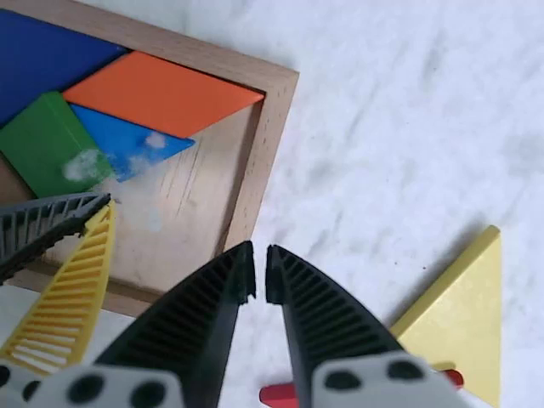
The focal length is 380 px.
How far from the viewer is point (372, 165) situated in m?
0.168

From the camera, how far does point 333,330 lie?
9.1 centimetres

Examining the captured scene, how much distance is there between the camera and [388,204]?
0.172 m

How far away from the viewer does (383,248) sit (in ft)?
0.586

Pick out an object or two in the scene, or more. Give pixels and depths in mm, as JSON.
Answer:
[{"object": "yellow triangle", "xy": [462, 314], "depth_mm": 177}, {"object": "tabletop", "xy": [408, 103], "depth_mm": 160}]

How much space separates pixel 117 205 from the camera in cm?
17.4

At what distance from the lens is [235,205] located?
0.171 meters

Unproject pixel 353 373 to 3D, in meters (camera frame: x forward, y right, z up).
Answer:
(0.075, 0.017, -0.034)

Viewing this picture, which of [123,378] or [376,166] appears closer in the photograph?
[123,378]

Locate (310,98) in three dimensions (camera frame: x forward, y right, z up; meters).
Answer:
(0.160, 0.018, 0.041)

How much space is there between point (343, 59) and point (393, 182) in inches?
2.22

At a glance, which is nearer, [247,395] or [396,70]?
[396,70]

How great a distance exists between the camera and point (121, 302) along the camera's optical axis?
18.1cm

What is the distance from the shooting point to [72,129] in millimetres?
158

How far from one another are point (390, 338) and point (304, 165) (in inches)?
3.69

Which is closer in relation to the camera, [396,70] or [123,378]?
[123,378]

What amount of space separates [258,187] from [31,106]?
0.097 m
